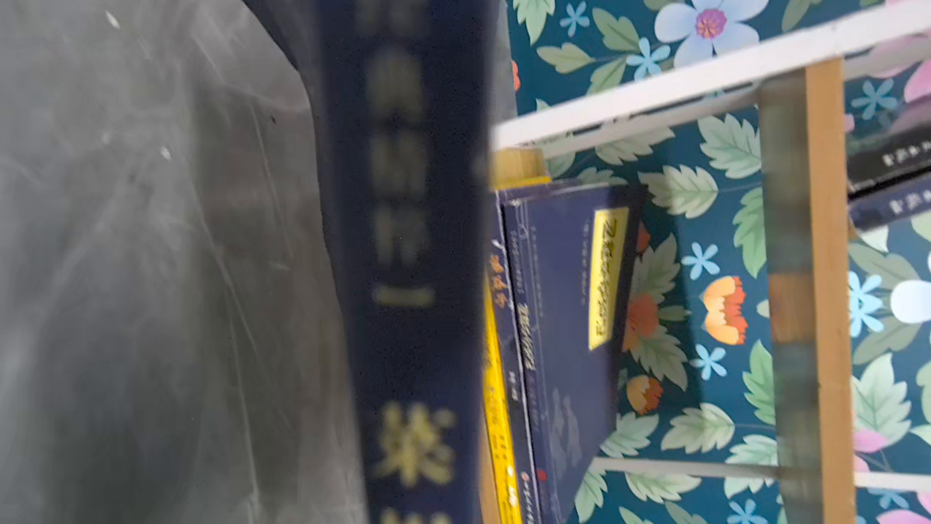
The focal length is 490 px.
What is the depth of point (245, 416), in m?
0.19
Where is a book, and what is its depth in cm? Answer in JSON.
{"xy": [573, 226], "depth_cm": 30.9}
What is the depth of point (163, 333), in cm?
16.5
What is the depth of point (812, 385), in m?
0.23
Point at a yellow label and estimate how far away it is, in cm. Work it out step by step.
Location: (606, 253)
Endpoints: (600, 346), (611, 208)
Span in pixels = sqrt((611 - 600)^2 + (346 - 208)^2) = 138 px
True span: about 9.2 cm
Depth = focal length * true span / span in pixels = 490 * 9.2 / 138 = 32.7 cm
